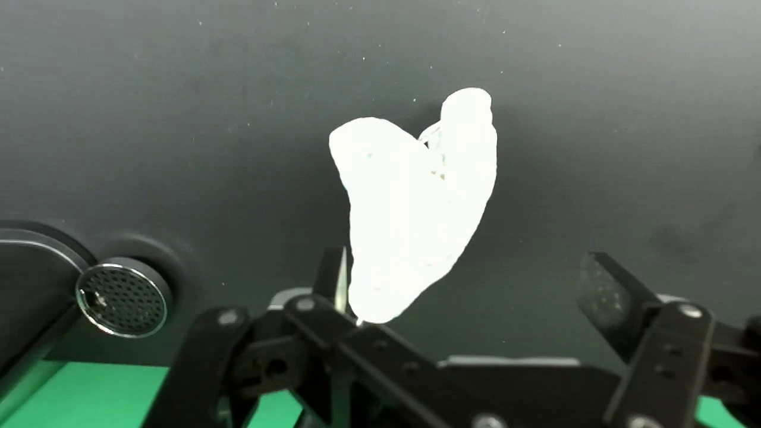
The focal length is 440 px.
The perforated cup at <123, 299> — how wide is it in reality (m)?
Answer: 0.093 m
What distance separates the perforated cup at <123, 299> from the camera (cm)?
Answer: 44.5 cm
